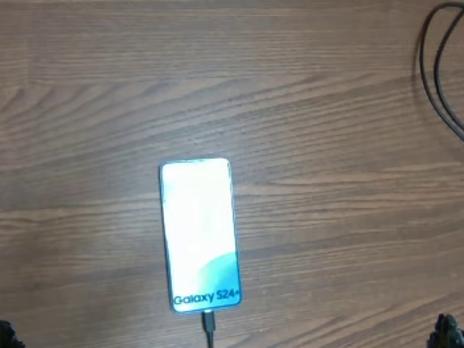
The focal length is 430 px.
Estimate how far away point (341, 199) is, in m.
0.504
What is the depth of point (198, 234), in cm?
45.3
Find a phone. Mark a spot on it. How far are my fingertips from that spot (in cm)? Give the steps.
Where the fingertips would meet: pixel (224, 346), depth ≈ 9.5 cm
Phone: pixel (196, 185), depth ≈ 45.6 cm
Ahead = object depth - fingertip depth = 45.6 - 9.5 = 36.1 cm
Right of the fingertips ≈ -3.3 cm
Down from the fingertips ≈ -4.2 cm
Distance = sqrt(ahead^2 + right^2 + down^2) = sqrt(36.1^2 + (-3.3)^2 + (-4.2)^2) = 36.5 cm
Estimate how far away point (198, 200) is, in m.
0.455
